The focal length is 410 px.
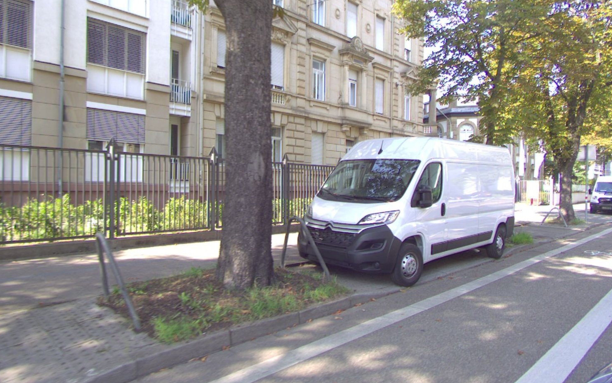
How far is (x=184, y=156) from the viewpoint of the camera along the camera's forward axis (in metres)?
9.42

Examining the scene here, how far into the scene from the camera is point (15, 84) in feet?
37.8

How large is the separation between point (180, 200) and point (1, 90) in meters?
6.85

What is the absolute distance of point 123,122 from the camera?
14055mm

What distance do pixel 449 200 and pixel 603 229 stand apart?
40.6 feet

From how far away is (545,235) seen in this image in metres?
14.2

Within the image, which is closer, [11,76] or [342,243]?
[342,243]

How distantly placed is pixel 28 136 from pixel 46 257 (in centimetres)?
683

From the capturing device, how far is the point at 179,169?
9340 mm

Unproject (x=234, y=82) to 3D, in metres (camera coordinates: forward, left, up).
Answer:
(5.01, 0.89, 1.29)

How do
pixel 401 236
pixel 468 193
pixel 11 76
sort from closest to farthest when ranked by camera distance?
pixel 401 236, pixel 468 193, pixel 11 76

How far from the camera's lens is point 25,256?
6840mm

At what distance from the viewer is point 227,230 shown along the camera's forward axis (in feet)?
17.1

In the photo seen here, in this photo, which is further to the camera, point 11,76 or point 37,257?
point 11,76

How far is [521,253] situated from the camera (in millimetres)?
10378

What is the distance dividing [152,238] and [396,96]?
2189 centimetres

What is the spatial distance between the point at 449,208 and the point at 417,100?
23431mm

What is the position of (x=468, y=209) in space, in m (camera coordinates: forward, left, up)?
(8.26, -3.09, -0.33)

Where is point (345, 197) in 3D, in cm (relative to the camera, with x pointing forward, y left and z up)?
(716, -66, -10)

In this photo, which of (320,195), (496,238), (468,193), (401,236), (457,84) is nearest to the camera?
(401,236)

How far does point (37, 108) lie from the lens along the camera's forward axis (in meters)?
12.0

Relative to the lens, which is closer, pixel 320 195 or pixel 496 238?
pixel 320 195

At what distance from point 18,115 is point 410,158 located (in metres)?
11.5
